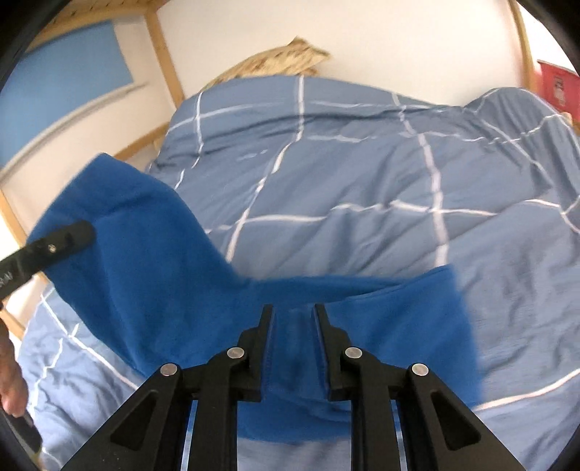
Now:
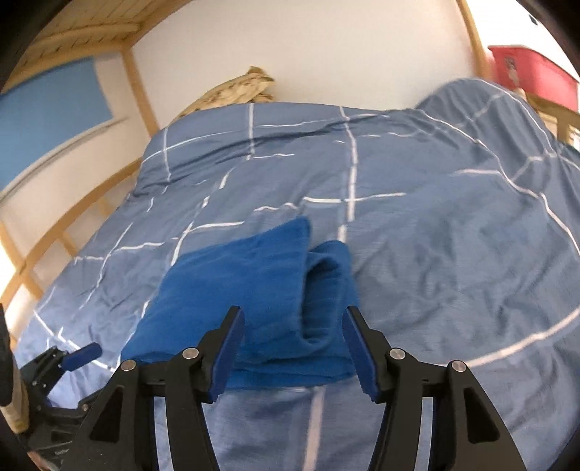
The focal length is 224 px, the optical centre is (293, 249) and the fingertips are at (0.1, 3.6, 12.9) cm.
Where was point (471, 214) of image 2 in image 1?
[544, 251]
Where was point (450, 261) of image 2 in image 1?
[530, 298]
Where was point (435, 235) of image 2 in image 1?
[519, 269]
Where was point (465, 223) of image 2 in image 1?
[541, 260]
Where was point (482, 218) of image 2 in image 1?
[551, 257]
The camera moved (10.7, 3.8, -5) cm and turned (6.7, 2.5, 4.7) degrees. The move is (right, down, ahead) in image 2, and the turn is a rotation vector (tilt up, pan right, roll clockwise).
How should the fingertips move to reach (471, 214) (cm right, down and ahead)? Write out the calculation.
Match in image 1: (544, 251)
Lens distortion: too large to triangulate
Depth: about 22.1 cm
Right of the camera: about 23.4 cm
Down from the camera: about -4.6 cm
From the fingertips = (right, down, depth) - fingertips = (23.4, -4.6, 22.1) - (0.1, 3.6, 12.9) = (23.3, -8.2, 9.2) cm
Between the fingers? no
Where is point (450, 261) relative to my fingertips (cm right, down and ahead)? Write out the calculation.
Match in image 1: (530, 298)
Lens distortion: too large to triangulate
Depth: about 19.2 cm
Right of the camera: about 16.6 cm
Down from the camera: about 1.2 cm
From the fingertips = (right, down, depth) - fingertips = (16.6, 1.2, 19.2) - (0.1, 3.6, 12.9) = (16.5, -2.4, 6.3) cm
Between the fingers? no
